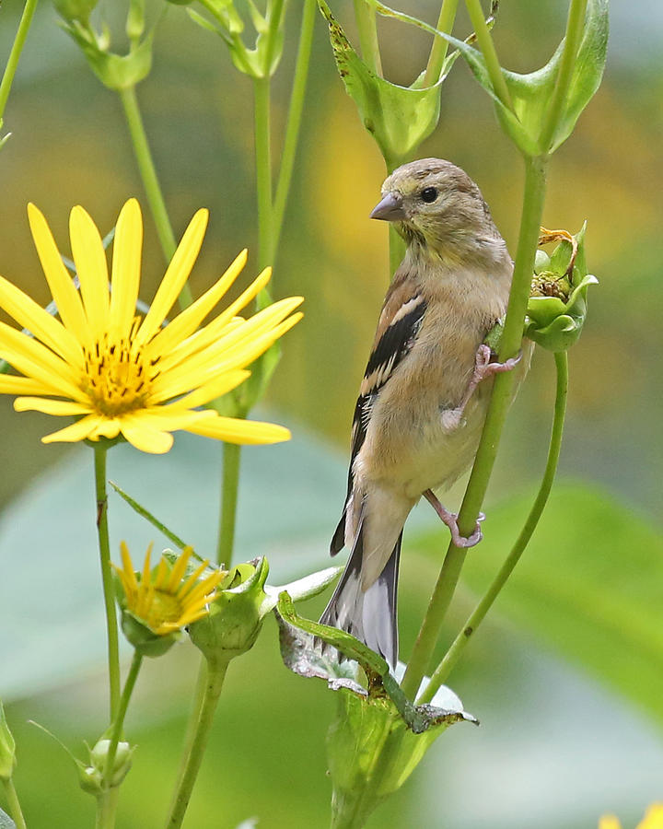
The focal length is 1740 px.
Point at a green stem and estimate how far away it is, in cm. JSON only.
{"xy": [490, 423], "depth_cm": 41.0}
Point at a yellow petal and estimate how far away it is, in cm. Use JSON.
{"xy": [216, 361], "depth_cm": 39.9}
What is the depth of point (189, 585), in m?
0.39
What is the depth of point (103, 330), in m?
0.43
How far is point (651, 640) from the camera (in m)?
0.61
